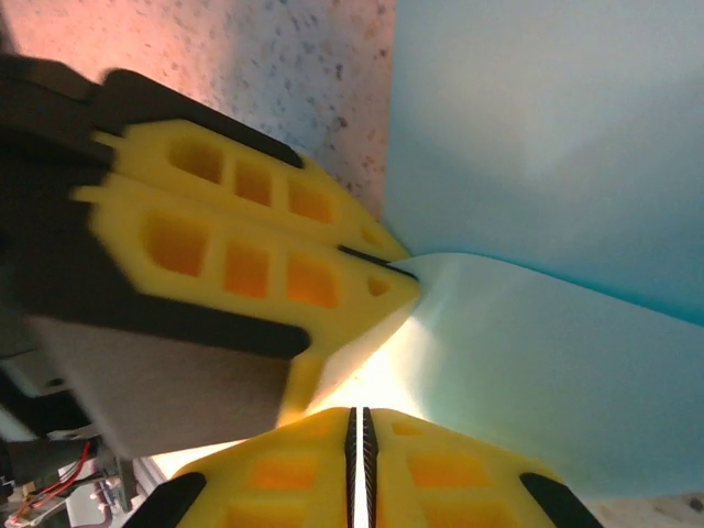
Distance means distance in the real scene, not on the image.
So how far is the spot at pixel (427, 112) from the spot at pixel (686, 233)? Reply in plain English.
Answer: I get 5 cm.
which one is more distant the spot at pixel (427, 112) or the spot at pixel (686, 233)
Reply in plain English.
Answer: the spot at pixel (427, 112)
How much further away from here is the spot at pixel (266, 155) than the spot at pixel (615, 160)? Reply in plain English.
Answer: 2 cm.
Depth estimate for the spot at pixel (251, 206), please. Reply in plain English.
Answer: Maybe 8 cm.
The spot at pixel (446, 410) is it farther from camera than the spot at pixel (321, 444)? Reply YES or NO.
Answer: YES
